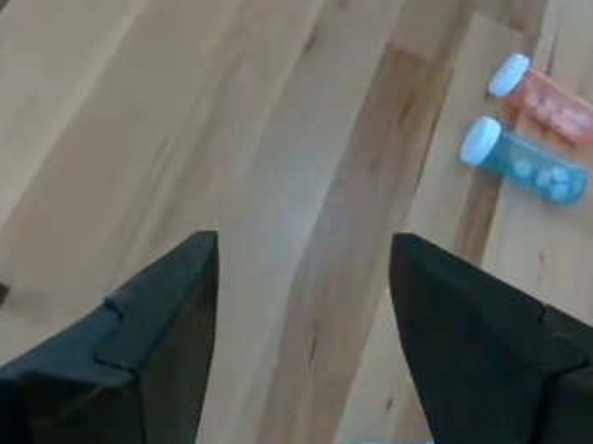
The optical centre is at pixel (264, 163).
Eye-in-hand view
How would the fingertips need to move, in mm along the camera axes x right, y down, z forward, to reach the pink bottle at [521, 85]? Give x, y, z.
[138, -63, 213]

